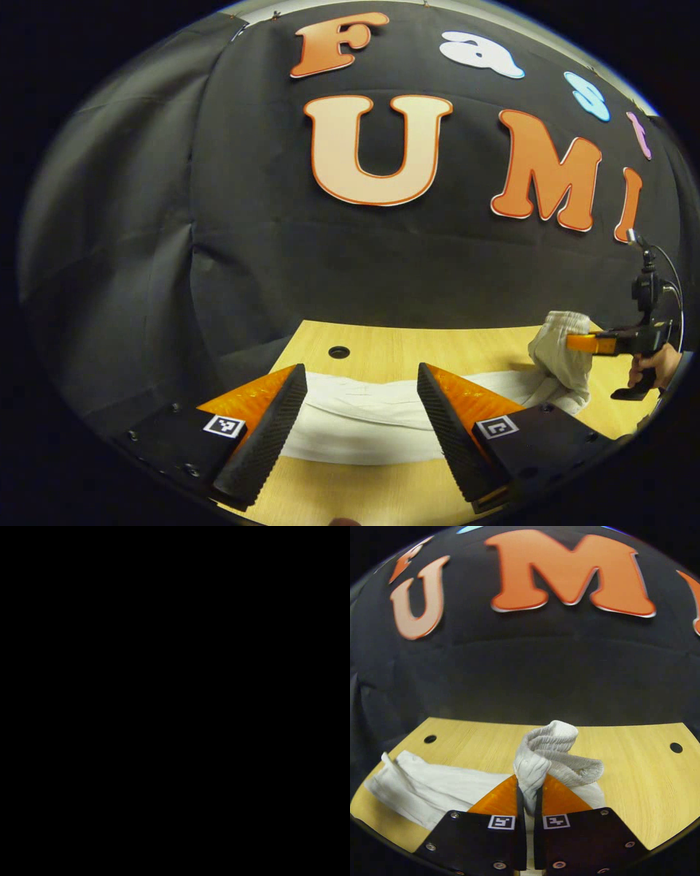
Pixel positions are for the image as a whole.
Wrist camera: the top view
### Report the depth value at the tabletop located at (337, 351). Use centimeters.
57.6 centimeters

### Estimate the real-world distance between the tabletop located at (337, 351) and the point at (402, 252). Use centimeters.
33.6 centimeters

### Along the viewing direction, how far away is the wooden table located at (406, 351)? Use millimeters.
564 millimeters

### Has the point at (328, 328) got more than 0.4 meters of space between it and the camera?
yes

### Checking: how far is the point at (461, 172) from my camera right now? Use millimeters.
446 millimeters

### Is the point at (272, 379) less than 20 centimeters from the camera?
yes

